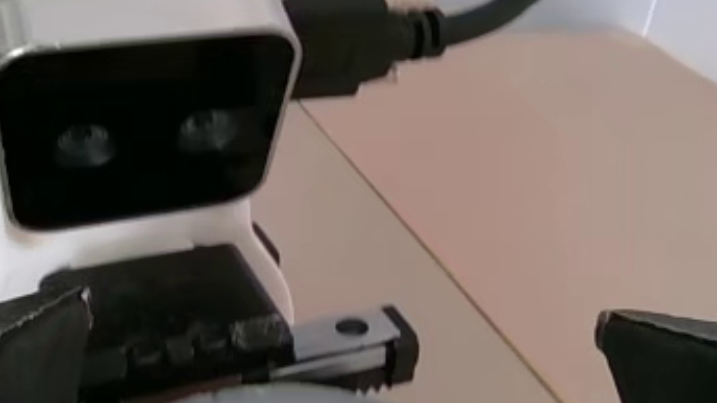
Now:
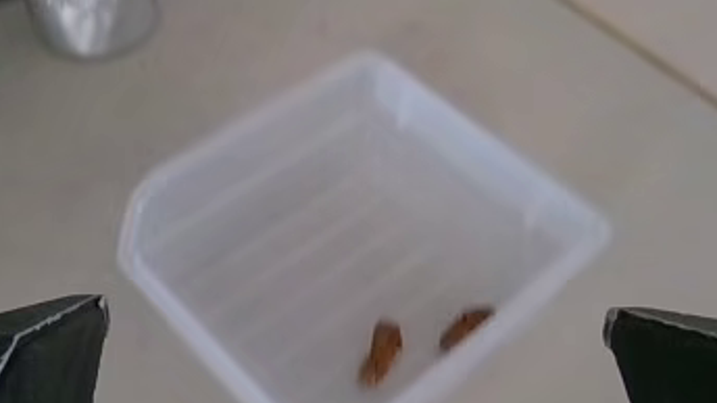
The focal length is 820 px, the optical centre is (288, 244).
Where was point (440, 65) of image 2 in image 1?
out of view
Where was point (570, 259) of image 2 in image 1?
out of view
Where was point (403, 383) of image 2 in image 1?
out of view
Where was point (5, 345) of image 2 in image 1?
on the gripper
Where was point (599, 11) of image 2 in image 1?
out of view
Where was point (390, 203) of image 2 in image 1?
out of view
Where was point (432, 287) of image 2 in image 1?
out of view
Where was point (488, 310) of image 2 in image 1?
out of view
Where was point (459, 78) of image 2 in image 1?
out of view
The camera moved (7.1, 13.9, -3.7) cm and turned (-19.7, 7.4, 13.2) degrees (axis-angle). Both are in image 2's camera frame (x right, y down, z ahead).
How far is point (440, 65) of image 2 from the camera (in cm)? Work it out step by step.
In image 1: out of view, so can't triangulate
Depth ~ 32.7 cm
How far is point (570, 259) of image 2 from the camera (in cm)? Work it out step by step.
In image 1: out of view, so can't triangulate
Depth ~ 25.7 cm
